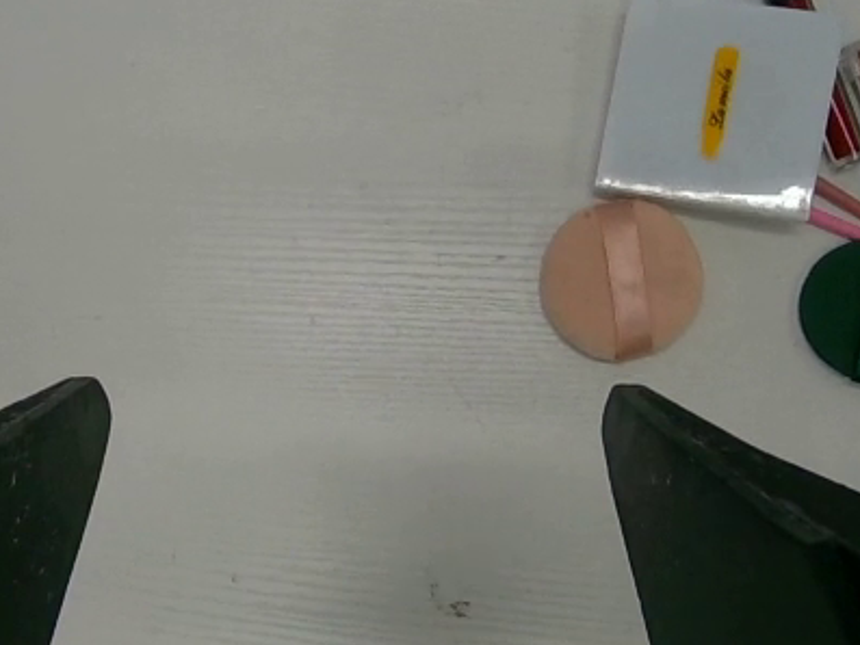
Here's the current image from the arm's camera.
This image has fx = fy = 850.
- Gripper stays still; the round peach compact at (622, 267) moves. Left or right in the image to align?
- Left
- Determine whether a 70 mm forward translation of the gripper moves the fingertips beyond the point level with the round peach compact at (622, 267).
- No
